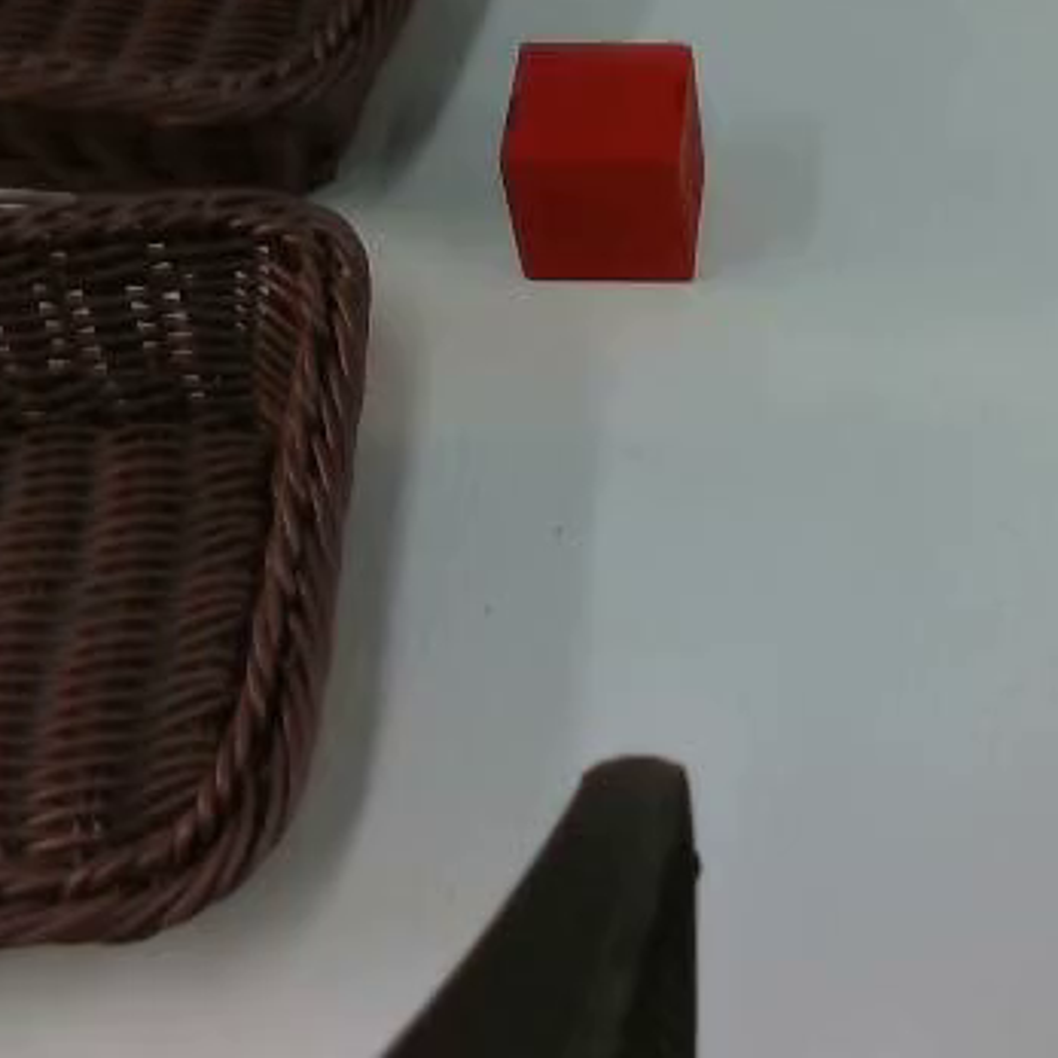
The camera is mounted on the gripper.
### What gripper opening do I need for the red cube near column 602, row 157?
5.7 cm.

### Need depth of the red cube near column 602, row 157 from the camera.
49.6 cm.

